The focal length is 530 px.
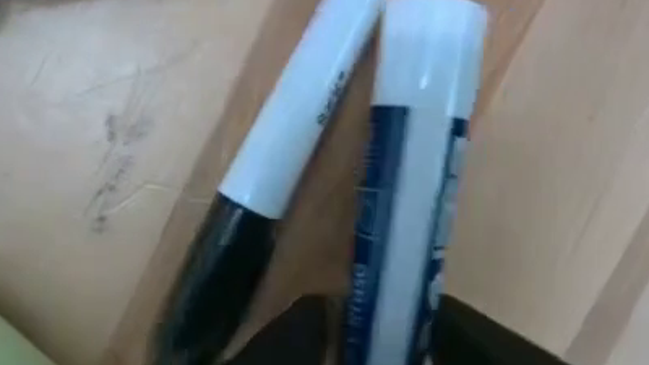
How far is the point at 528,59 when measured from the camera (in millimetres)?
90

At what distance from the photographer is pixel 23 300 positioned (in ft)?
0.280

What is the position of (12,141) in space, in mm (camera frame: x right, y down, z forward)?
(-49, -6, 83)

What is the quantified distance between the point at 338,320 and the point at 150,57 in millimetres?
53

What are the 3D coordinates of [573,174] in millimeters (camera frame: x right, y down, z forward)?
(44, -1, 93)

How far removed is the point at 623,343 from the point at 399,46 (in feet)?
0.235

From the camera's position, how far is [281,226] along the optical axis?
8.9cm

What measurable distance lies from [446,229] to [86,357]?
0.064 meters

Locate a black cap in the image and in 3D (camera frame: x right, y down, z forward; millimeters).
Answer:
[214,286], at (-17, 16, 80)

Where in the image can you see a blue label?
[385,169]

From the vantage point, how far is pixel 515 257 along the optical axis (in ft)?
0.306

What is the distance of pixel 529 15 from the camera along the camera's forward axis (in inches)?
3.52

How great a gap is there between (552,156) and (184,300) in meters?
0.067

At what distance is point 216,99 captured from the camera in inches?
3.37

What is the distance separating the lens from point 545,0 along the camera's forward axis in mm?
90

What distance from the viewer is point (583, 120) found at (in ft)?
0.302
